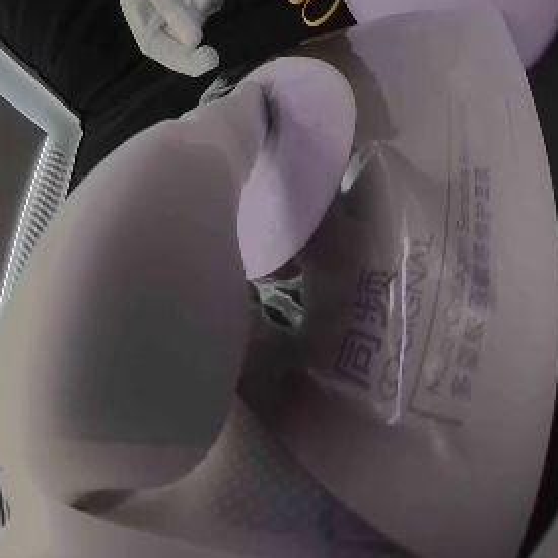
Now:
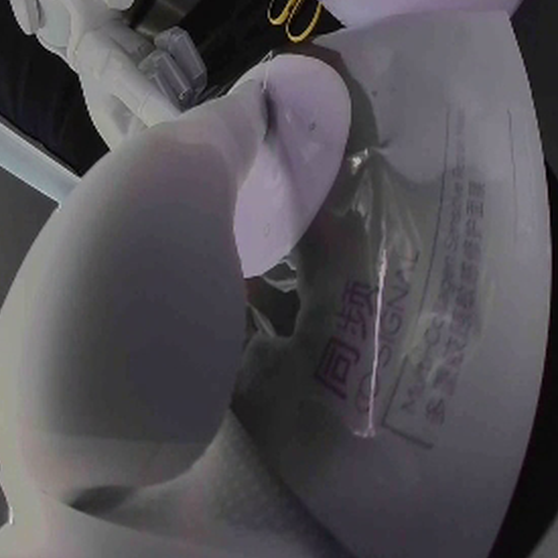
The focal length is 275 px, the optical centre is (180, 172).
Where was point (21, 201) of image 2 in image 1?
[10, 126]
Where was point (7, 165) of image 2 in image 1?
out of view
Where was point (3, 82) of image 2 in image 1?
[3, 2]
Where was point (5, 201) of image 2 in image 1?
out of view
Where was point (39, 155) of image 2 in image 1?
[32, 81]
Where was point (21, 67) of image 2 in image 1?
out of view
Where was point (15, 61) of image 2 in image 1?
out of view
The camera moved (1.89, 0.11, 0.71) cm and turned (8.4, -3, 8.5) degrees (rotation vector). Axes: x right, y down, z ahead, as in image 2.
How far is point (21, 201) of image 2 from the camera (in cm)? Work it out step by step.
Match in image 1: (10, 126)
Lens distortion: too large to triangulate
Estimated depth ≈ 146.9 cm
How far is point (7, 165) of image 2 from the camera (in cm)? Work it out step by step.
Match in image 1: out of view, so can't triangulate
Estimated depth ≈ 146.7 cm
